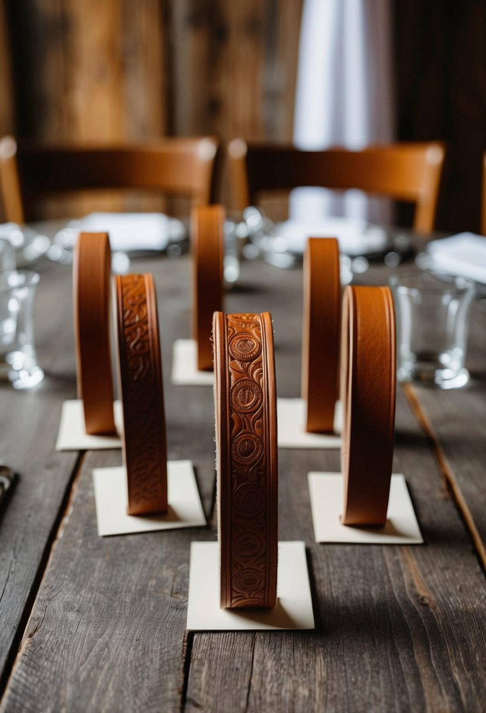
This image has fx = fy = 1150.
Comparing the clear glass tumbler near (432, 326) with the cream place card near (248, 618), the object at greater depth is the clear glass tumbler.
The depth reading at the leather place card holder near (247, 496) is 68.1 cm.
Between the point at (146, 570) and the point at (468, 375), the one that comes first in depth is the point at (146, 570).
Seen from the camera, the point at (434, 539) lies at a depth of 77.4 cm.
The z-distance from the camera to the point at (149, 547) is 76.1 cm.
